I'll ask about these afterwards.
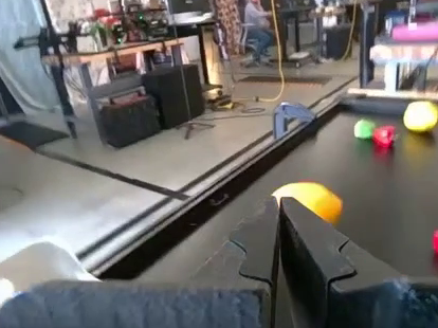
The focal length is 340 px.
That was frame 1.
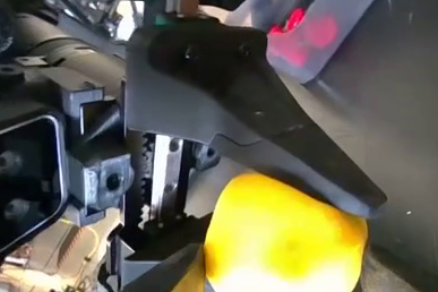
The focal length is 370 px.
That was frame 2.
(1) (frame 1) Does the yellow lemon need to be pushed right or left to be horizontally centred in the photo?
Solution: Left
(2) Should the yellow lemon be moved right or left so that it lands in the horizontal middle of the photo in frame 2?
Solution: Left
